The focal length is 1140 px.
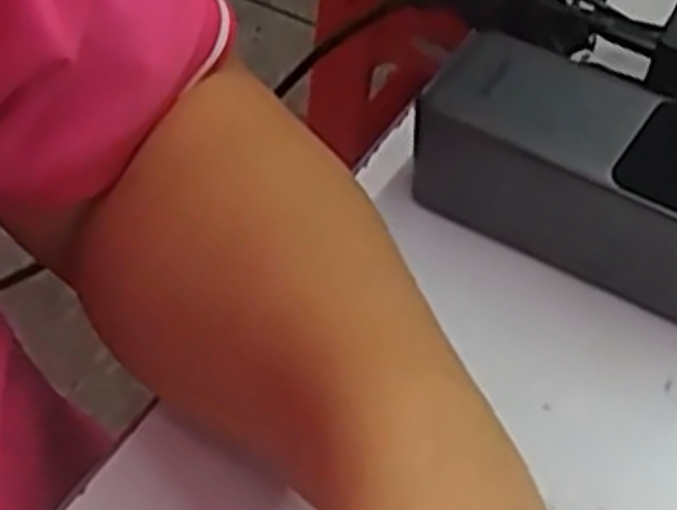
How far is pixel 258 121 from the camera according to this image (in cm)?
35.8

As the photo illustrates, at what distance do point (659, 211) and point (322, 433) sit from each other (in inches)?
6.19

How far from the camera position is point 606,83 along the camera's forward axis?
0.40 m

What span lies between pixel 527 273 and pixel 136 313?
0.14 metres

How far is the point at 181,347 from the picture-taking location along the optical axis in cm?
32.4

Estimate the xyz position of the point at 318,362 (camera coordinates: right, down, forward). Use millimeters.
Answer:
(-4, 25, 263)

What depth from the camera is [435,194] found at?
41.9 cm

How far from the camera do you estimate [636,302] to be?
1.278 ft

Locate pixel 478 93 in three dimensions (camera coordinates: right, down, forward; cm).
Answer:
(4.8, -5.6, 38.9)

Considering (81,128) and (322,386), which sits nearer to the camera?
(322,386)

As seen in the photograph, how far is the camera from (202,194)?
0.34 metres

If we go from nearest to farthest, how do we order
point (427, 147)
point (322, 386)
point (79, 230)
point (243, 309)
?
point (322, 386) < point (243, 309) < point (79, 230) < point (427, 147)

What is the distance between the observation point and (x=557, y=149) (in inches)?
14.69

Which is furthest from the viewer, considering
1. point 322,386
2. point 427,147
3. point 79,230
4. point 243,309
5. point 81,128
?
point 427,147

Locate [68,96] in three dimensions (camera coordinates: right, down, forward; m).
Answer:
(-0.074, -0.044, 0.321)

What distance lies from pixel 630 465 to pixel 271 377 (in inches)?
5.48

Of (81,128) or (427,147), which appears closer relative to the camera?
(81,128)

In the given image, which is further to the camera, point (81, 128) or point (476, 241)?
point (476, 241)

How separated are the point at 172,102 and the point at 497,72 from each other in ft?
0.39

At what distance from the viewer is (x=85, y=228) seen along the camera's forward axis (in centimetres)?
36.7

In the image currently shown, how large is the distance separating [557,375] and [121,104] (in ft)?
0.55

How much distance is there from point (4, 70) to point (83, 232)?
81mm

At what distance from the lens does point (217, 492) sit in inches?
13.65
